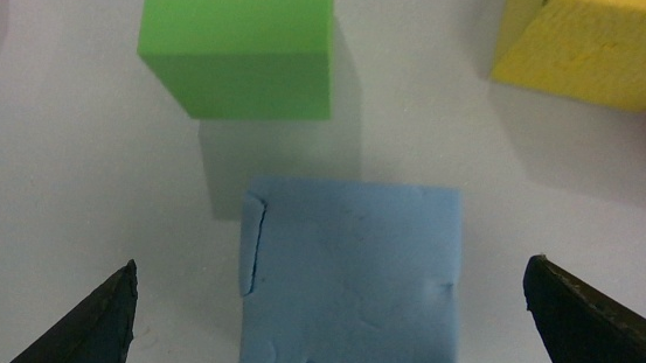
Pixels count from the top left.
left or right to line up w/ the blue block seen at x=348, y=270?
right

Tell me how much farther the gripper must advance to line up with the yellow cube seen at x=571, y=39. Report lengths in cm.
8.3

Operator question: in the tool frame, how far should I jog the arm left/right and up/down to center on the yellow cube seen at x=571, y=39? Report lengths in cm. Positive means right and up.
+9.4, +2.9

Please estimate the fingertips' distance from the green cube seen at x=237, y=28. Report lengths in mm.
86

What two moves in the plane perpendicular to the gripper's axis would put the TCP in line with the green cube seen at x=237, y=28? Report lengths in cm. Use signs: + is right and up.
-1.9, +3.3

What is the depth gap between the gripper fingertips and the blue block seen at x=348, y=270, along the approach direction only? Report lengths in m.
0.014

